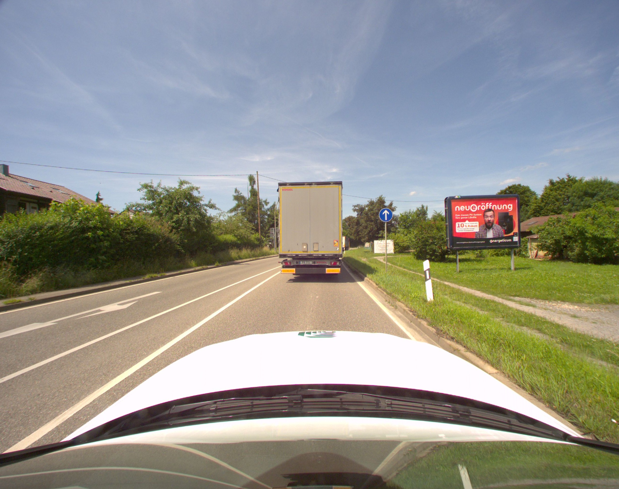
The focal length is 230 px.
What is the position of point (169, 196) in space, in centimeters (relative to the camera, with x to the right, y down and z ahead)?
(-1029, -332, 1653)

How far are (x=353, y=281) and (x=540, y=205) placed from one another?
1902 inches

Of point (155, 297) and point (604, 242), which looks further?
point (604, 242)

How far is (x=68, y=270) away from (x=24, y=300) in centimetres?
334

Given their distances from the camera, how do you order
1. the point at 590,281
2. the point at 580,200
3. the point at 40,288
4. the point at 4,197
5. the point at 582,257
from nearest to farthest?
the point at 40,288
the point at 590,281
the point at 582,257
the point at 4,197
the point at 580,200

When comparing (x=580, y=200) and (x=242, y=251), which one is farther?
(x=580, y=200)

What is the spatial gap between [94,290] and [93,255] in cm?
305

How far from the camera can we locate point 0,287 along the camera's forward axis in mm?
6677

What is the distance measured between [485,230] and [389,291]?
30.8 feet

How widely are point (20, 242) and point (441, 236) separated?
21.1 meters

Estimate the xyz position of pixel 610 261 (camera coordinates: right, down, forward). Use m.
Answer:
(18.11, 1.09, 14.15)

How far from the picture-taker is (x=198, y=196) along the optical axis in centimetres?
1833

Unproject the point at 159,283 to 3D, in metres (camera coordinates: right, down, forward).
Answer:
(-6.29, 1.64, 9.47)

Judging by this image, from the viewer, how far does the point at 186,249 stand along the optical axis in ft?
54.2

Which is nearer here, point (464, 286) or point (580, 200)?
point (464, 286)

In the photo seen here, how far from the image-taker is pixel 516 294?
25.7ft

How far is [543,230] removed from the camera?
1602cm

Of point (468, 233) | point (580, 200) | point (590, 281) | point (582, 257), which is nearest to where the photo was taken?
point (590, 281)

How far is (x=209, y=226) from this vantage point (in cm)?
1843

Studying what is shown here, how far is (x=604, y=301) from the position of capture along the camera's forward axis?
22.7 ft

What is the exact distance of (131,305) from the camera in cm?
600

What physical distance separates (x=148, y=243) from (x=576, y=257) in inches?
999

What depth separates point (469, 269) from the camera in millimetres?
13683
